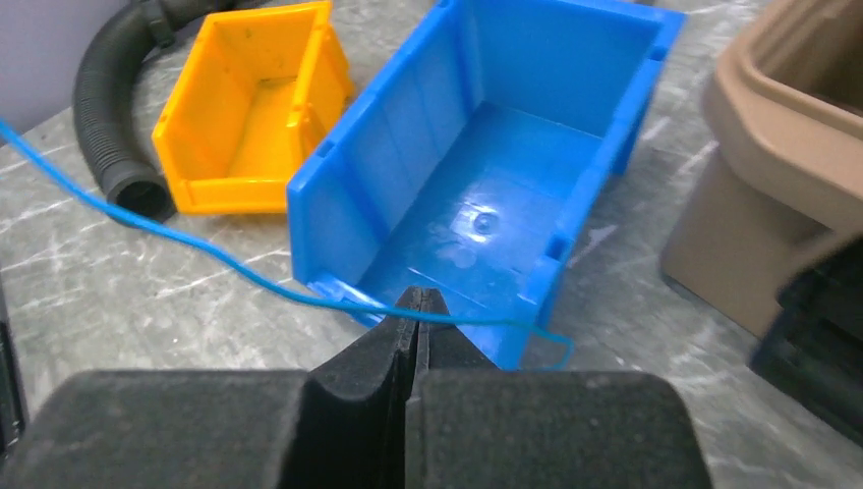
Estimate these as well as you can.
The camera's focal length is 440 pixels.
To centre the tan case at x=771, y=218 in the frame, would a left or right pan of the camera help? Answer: right
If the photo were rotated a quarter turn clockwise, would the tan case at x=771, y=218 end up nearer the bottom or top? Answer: bottom
